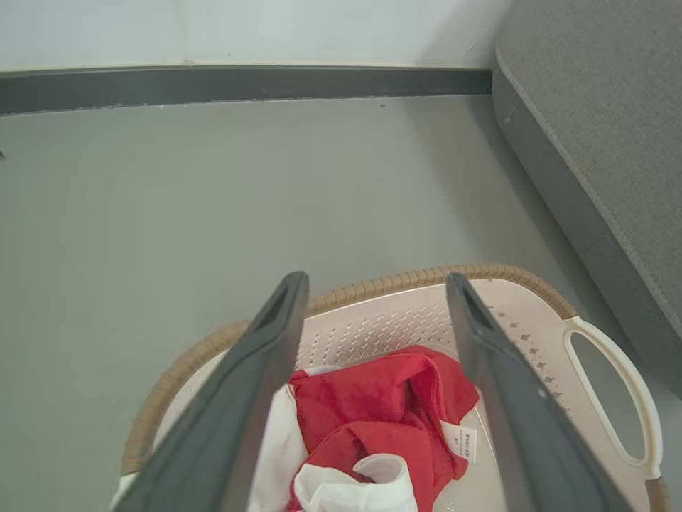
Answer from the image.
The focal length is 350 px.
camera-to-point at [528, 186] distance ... 51.4 cm.
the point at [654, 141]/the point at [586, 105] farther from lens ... The point at [586, 105].
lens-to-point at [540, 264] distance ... 45.1 cm.
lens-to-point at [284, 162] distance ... 44.2 cm.
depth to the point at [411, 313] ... 28.0 cm.
